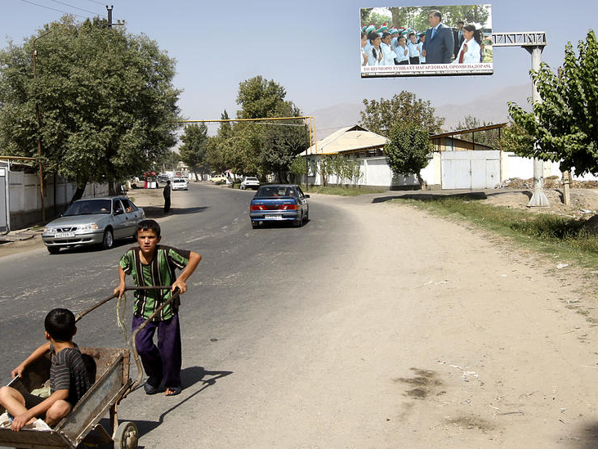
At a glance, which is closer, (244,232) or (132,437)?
(132,437)

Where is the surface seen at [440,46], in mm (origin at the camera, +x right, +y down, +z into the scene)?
(7320, -9199, 33928)

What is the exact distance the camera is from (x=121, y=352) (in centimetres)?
495

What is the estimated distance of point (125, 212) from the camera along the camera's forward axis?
68.6ft

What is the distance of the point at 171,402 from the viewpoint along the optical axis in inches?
229

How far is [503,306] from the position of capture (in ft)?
31.4

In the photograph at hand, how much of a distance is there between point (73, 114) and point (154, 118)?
4.84m

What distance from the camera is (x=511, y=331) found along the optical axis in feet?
26.5

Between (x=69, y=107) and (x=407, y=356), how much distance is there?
89.2 feet

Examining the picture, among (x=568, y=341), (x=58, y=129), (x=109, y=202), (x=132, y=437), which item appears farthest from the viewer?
(x=58, y=129)

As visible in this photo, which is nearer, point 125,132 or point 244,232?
point 244,232

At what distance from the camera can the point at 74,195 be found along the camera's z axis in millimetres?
35006

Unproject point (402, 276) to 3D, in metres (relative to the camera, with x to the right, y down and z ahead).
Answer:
(2.01, 1.02, 12.84)

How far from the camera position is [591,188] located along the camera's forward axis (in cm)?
4003

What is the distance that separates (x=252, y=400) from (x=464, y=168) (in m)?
45.8

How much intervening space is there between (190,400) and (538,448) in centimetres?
291

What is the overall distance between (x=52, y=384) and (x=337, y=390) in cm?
263

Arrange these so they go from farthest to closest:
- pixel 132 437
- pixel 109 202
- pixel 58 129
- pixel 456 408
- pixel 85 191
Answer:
pixel 85 191 → pixel 58 129 → pixel 109 202 → pixel 456 408 → pixel 132 437

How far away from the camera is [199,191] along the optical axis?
245 feet

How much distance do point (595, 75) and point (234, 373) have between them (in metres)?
13.4

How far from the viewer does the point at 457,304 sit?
989 centimetres

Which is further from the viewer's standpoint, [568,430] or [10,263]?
[10,263]

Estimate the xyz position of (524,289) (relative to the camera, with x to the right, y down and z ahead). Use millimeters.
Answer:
(3641, 1057, 10679)
